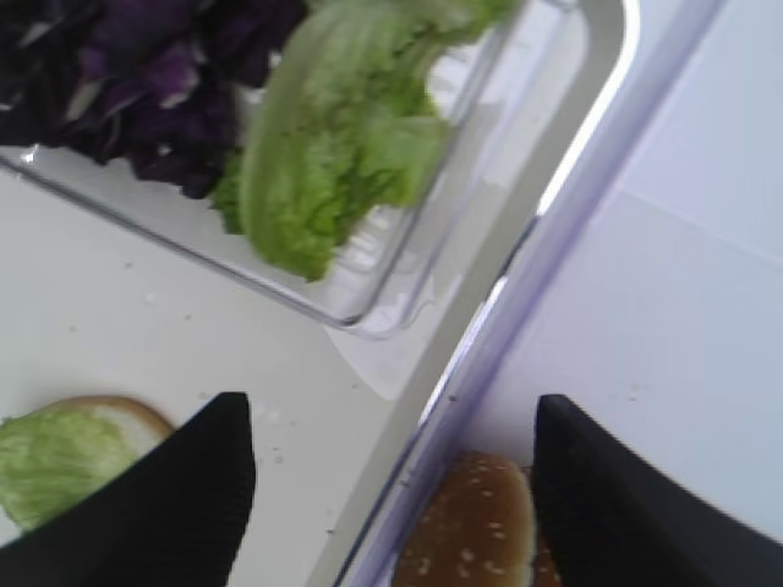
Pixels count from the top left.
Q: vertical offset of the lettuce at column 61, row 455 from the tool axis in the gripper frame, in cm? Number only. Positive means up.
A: -8.9
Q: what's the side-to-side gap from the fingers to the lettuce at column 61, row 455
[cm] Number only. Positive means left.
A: 13.9
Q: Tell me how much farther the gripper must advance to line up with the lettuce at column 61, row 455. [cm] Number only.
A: 10.9
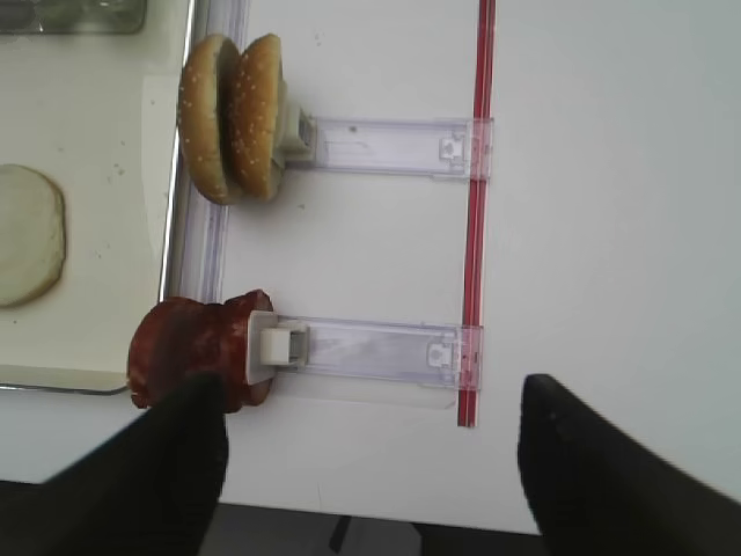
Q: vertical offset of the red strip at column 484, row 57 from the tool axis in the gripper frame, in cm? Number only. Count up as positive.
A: 6.2
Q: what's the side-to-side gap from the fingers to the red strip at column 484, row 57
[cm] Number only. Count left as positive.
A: -7.2
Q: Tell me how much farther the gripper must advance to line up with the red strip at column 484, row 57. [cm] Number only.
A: 28.4
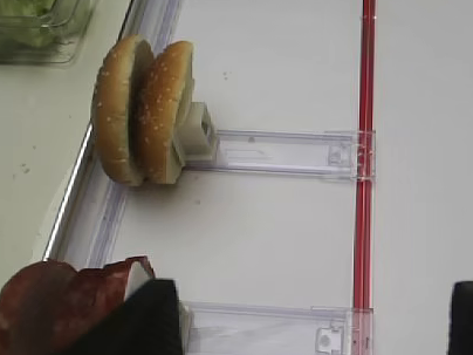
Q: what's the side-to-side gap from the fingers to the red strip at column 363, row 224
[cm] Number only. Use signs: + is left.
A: -3.2
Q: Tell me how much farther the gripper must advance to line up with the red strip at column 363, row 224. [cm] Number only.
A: 23.0
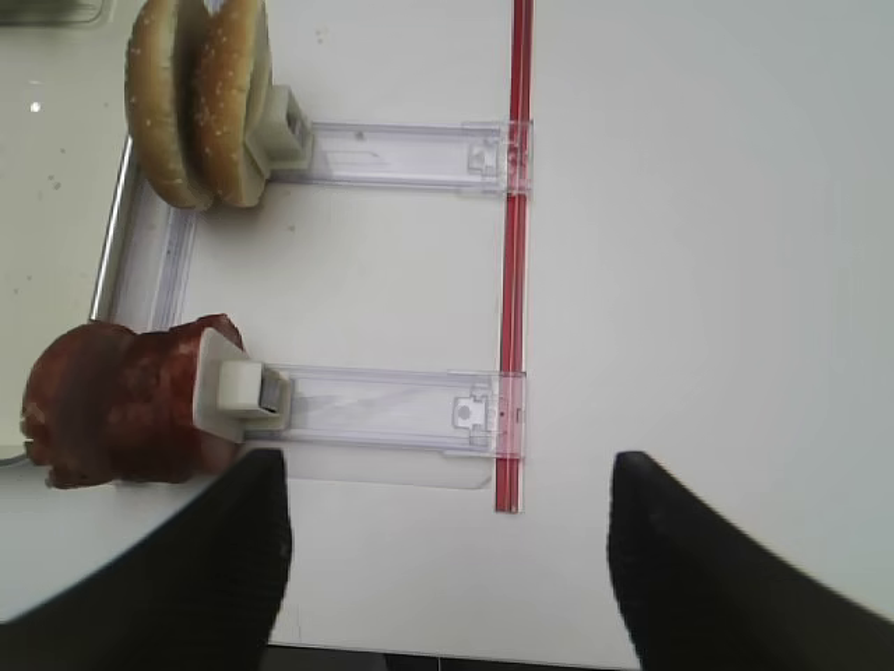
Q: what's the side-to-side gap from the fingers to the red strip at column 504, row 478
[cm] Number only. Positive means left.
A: -2.5
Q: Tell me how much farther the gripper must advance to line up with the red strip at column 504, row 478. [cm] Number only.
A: 15.1
